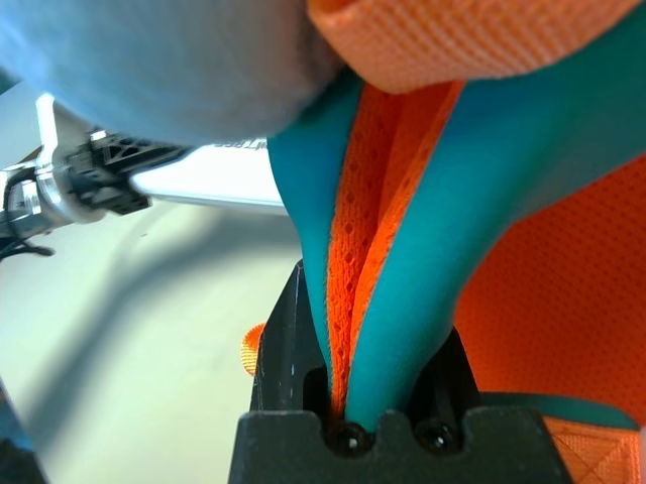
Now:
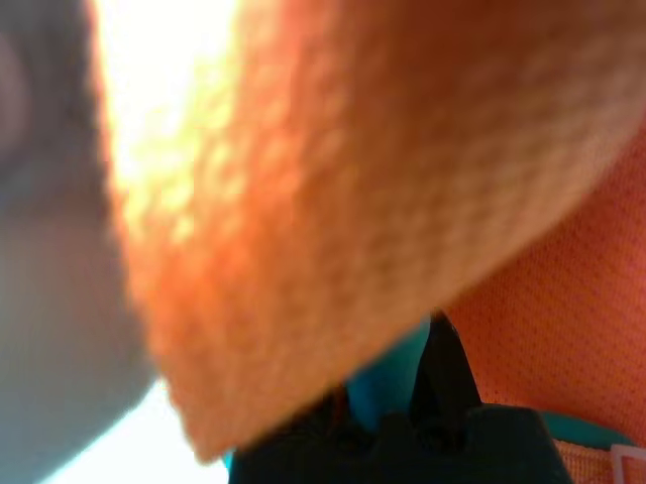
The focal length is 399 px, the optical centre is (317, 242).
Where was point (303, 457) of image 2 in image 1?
moved
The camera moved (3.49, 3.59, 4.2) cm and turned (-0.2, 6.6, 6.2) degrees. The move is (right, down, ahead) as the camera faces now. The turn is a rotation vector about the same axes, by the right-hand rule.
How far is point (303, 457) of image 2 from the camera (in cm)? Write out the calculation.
In image 1: it moved, so can't triangulate
Depth by eye ≈ 6.3 cm
